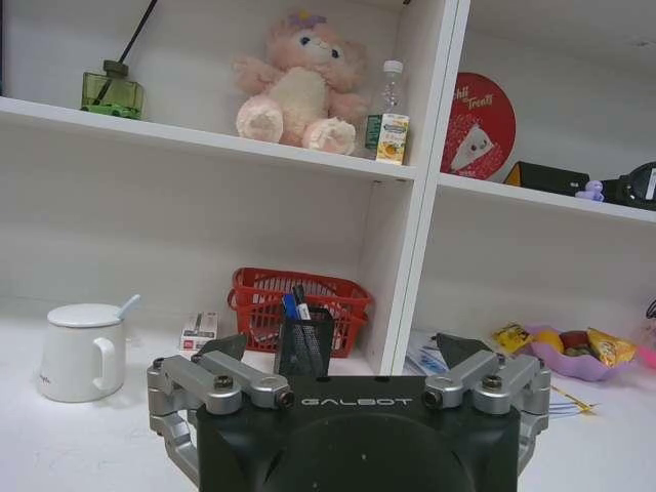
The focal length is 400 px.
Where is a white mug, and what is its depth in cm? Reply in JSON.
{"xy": [82, 350], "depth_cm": 45.7}
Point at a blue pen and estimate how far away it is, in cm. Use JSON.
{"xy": [291, 304], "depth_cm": 59.1}
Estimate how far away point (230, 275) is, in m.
0.83
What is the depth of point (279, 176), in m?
0.82
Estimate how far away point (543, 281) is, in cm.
94.8
